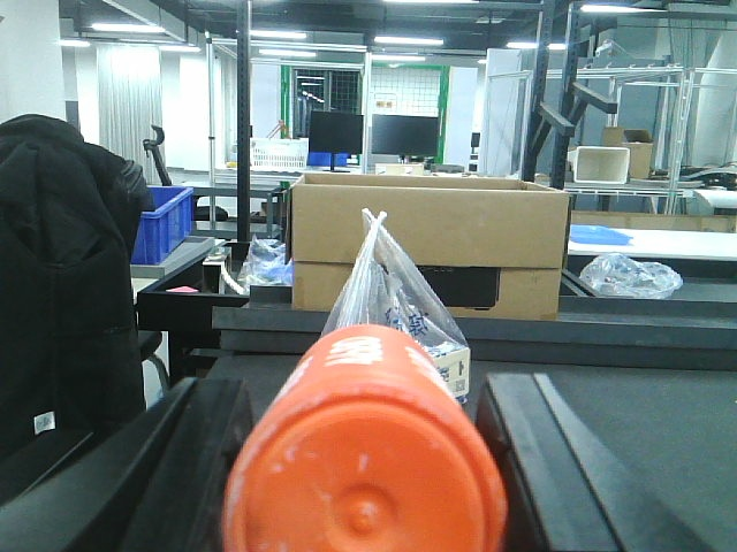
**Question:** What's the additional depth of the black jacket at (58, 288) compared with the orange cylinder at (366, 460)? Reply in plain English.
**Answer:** Around 838 mm, I think.

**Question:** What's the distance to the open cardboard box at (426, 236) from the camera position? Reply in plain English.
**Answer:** I'd say 914 mm.

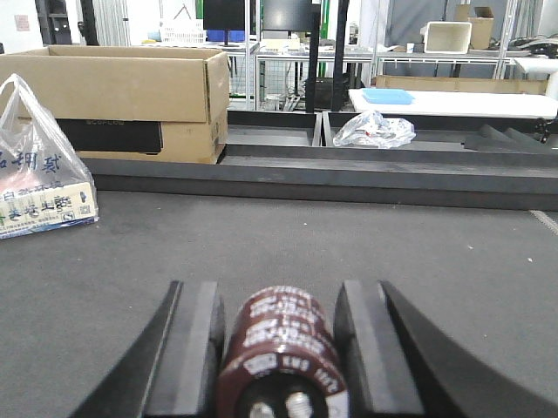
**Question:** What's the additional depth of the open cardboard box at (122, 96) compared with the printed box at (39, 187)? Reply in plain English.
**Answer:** Around 119 mm, I think.

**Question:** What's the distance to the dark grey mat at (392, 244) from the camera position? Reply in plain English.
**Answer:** I'd say 768 mm.

